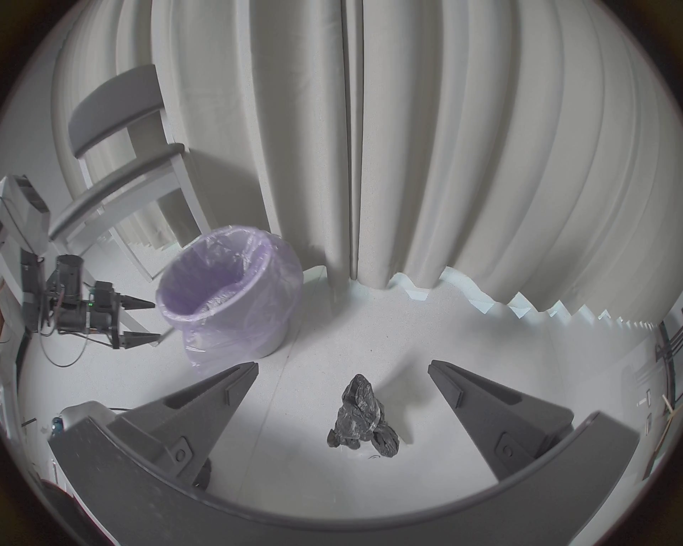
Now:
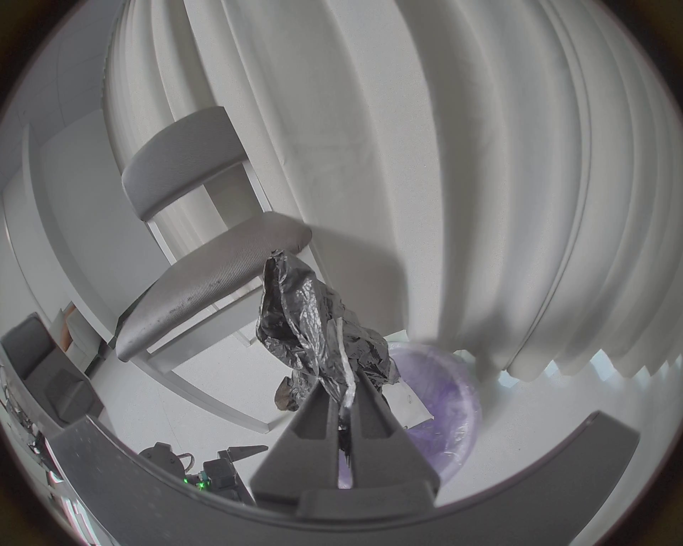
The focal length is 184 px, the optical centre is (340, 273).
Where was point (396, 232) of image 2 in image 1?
[254, 157]
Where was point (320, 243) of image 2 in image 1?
[197, 163]
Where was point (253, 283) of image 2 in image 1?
[141, 176]
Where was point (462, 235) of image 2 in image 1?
[282, 146]
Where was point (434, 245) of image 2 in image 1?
[260, 153]
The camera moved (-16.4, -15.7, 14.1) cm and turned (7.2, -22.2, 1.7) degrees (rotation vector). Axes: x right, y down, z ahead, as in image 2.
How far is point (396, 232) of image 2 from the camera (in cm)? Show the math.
Match in image 1: (254, 157)
Lens distortion: too large to triangulate
Depth ~ 34.6 cm
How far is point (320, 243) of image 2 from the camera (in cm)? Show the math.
Match in image 1: (197, 163)
Lens distortion: too large to triangulate
Depth ~ 34.8 cm
